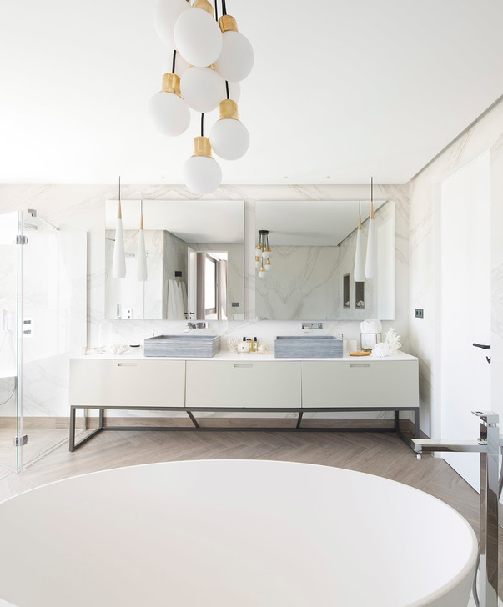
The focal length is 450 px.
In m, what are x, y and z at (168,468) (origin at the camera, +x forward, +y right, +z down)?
(1.45, -0.26, 0.53)

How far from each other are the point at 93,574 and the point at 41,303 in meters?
2.83

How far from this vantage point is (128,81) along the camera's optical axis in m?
2.26

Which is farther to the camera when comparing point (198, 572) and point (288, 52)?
point (288, 52)

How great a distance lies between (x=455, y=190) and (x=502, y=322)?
122 centimetres

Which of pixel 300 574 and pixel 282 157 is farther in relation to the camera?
pixel 282 157

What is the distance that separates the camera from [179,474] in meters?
1.44

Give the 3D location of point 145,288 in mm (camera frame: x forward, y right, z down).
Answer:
(4167, -948, -129)

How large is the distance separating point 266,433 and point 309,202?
2.11m

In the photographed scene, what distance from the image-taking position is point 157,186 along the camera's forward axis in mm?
4246

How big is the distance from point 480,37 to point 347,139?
1214 mm

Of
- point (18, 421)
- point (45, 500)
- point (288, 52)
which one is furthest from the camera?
point (18, 421)

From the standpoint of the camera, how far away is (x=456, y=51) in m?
1.92

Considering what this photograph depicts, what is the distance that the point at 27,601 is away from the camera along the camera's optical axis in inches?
42.9

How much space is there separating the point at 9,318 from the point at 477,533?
10.8 ft

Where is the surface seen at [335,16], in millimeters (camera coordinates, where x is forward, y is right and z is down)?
(1726, 324, -1091)

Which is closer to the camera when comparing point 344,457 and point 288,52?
point 288,52

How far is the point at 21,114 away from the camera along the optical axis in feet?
8.89

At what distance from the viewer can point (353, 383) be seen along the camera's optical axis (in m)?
3.50

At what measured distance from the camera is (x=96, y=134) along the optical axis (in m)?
3.00

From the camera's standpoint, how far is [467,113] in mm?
2534

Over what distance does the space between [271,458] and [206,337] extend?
1.14 m

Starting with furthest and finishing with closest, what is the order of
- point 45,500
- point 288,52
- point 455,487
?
point 455,487 → point 288,52 → point 45,500
